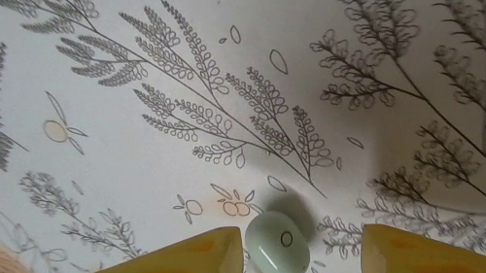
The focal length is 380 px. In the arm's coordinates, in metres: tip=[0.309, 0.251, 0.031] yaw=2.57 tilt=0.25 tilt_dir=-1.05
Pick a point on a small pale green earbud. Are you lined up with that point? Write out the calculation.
Small pale green earbud: pixel (278, 249)
Spot straight below the gripper: (315, 201)
Error right in the image ≈ -0.008 m
Error up in the image ≈ -0.008 m
Image right, in the arm's axes = (cos(yaw), sin(yaw)) = (cos(2.57), sin(2.57)) = (-0.841, 0.541)
Image up, in the arm's axes = (-sin(yaw), cos(yaw)) = (-0.541, -0.841)
Move = error right * image right + error up * image up = -0.008 * (-0.841, 0.541) + (-0.008) * (-0.541, -0.841) = (0.011, 0.002) m
Target = tip + move = (0.309, 0.251) + (0.011, 0.002) = (0.320, 0.253) m
Length of the move = sqrt(0.011^2 + 0.002^2) = 0.011 m
Lined up (within 0.02 m)? 0.011 < 0.02, so yes
